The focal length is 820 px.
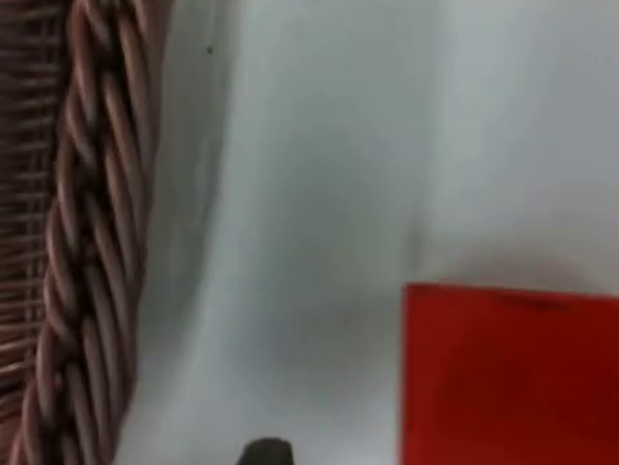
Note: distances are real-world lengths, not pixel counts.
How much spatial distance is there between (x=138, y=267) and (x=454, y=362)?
0.060 m

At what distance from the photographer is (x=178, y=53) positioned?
217 millimetres

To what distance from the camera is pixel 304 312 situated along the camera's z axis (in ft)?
0.672

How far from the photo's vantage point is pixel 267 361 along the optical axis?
205mm

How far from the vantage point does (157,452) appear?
0.683ft

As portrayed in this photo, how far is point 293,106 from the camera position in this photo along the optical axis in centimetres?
21.0

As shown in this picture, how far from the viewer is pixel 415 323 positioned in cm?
15.2

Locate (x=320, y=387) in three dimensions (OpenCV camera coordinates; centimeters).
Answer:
(0.3, 3.8, 20.3)

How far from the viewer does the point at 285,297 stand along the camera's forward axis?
206mm

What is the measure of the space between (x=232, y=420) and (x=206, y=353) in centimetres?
1.8

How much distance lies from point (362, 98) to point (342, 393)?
74mm

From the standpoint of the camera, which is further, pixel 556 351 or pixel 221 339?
pixel 221 339

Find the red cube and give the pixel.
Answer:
(534, 423)

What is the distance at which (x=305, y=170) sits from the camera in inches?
8.20

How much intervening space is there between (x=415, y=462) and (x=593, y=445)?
3.2 cm

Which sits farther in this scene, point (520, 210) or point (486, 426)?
point (520, 210)

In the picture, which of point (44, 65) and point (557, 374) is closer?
point (557, 374)

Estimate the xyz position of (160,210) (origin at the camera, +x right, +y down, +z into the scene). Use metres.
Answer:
(-0.038, -0.006, 0.214)
